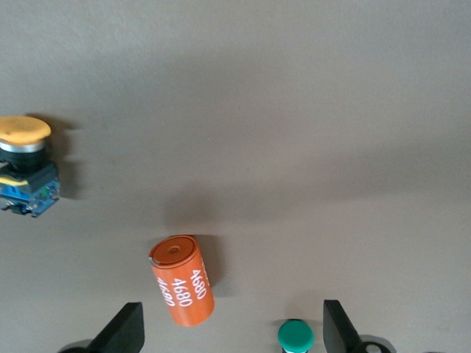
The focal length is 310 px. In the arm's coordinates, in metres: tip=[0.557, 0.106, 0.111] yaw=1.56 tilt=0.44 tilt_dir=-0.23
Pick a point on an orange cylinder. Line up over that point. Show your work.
Orange cylinder: pixel (176, 259)
Going straight down, the gripper lands at: (255, 195)
Error right in the picture ≈ -0.068 m
Error up in the picture ≈ -0.048 m
Picture right, in the arm's axes = (cos(yaw), sin(yaw)) = (cos(1.56), sin(1.56)) = (0.011, 1.000)
Picture up, in the arm's axes = (-sin(yaw), cos(yaw)) = (-1.000, 0.011)
Move = error right × picture right + error up × picture up = -0.068 × (0.011, 1.000) + (-0.048) × (-1.000, 0.011) = (0.047, -0.069) m
Goal = tip + move = (0.557, 0.106) + (0.047, -0.069) = (0.604, 0.037) m
Length of the move = √(0.047² + (-0.069)²) = 0.083 m
Already lined up (within 0.02 m)? 0.083 ≥ 0.02, so no
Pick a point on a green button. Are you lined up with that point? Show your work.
Green button: pixel (296, 338)
Going straight down, the gripper lands at: (255, 195)
Error right in the picture ≈ 0.043 m
Error up in the picture ≈ -0.161 m
Picture right, in the arm's axes = (cos(yaw), sin(yaw)) = (cos(1.56), sin(1.56)) = (0.011, 1.000)
Picture up, in the arm's axes = (-sin(yaw), cos(yaw)) = (-1.000, 0.011)
Move = error right × picture right + error up × picture up = 0.043 × (0.011, 1.000) + (-0.161) × (-1.000, 0.011) = (0.161, 0.041) m
Goal = tip + move = (0.557, 0.106) + (0.161, 0.041) = (0.718, 0.147) m
Length of the move = √(0.161² + 0.041²) = 0.166 m
Lined up (within 0.02 m)? 0.166 ≥ 0.02, so no
